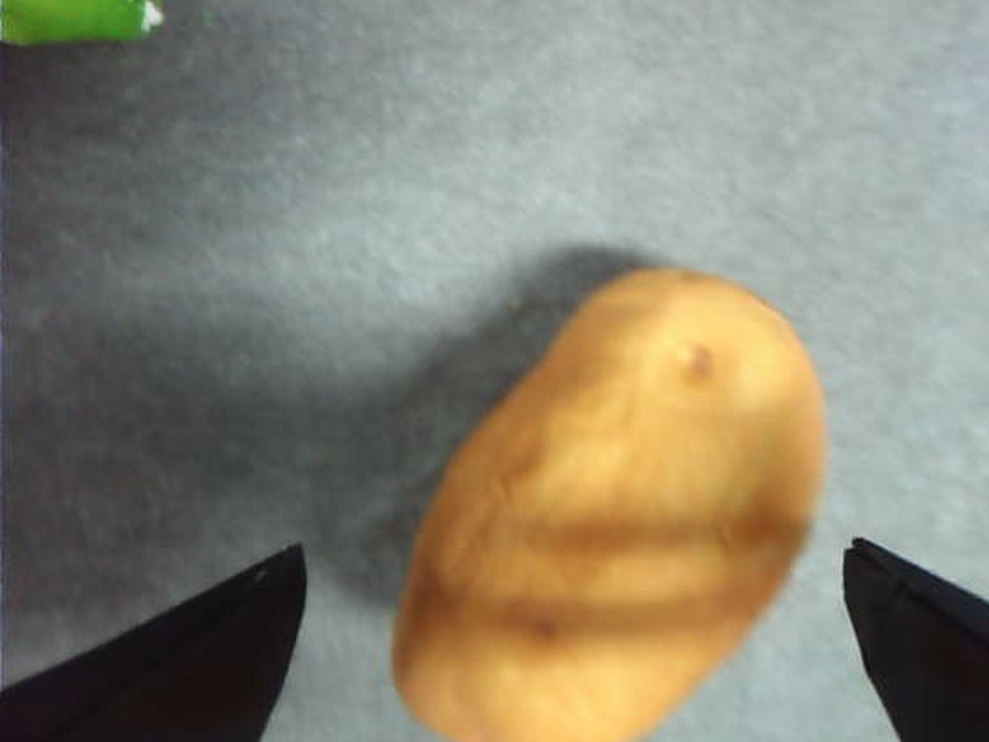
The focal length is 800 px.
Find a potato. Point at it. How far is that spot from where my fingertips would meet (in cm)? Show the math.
Where the fingertips would meet: pixel (577, 569), depth ≈ 13.3 cm
Potato: pixel (617, 515), depth ≈ 12.2 cm
Ahead = object depth - fingertip depth = 12.2 - 13.3 = -1.1 cm
Right of the fingertips ≈ 0.6 cm
Down from the fingertips ≈ -1.1 cm
Distance = √(ahead² + right² + down²) = √((-1.1)² + 0.6² + (-1.1)²) = 1.7 cm
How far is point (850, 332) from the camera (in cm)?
16.9
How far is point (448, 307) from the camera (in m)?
0.17
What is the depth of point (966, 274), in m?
0.17
